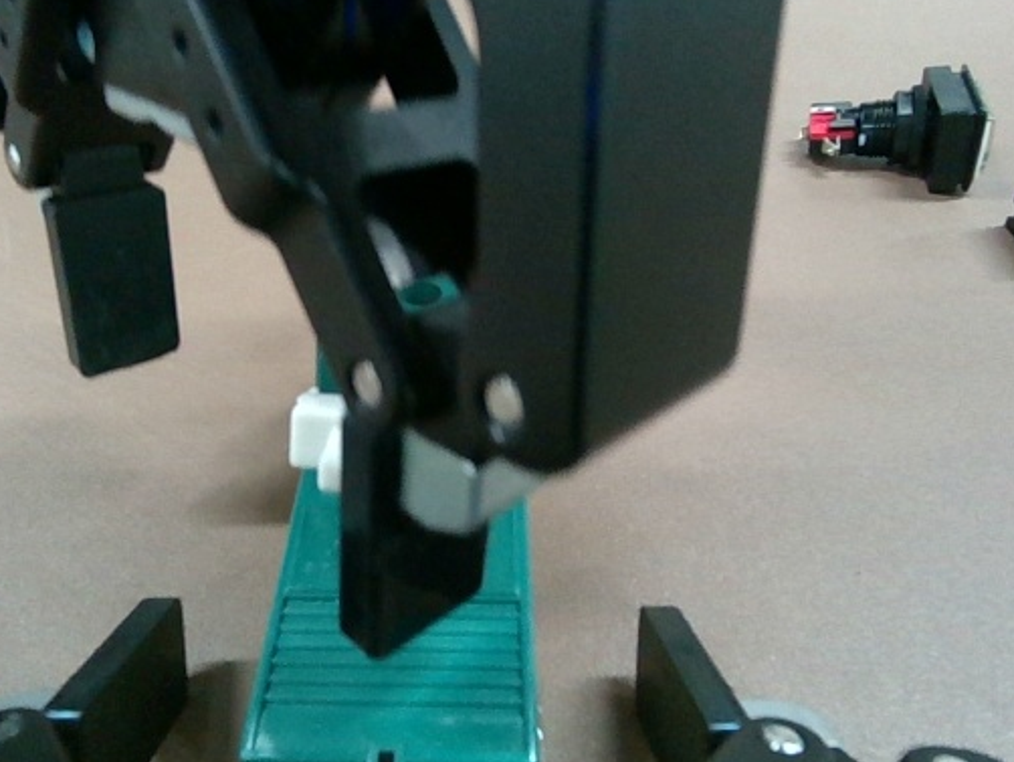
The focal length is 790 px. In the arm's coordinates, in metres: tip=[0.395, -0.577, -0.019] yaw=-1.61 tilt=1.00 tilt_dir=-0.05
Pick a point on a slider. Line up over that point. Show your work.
Slider: at (318, 435)
Going straight down, the gripper lands at: (413, 650)
Offset right in the picture ≈ -0.013 m
Offset up in the picture ≈ 0.001 m
Picture right, in the arm's axes = (cos(yaw), sin(yaw)) = (cos(-1.61), sin(-1.61)) = (-0.039, -0.999)
Picture up, in the arm's axes = (-sin(yaw), cos(yaw)) = (0.999, -0.039)
Move = offset right × picture right + offset up × picture up = -0.013 × (-0.039, -0.999) + 0.001 × (0.999, -0.039) = (0.002, 0.013) m
Goal = tip + move = (0.395, -0.577) + (0.002, 0.013) = (0.397, -0.564) m
Length of the move = √(0.002² + 0.013²) = 0.013 m
Lined up to begin with (within 0.02 m)? 0.013 < 0.02, so yes
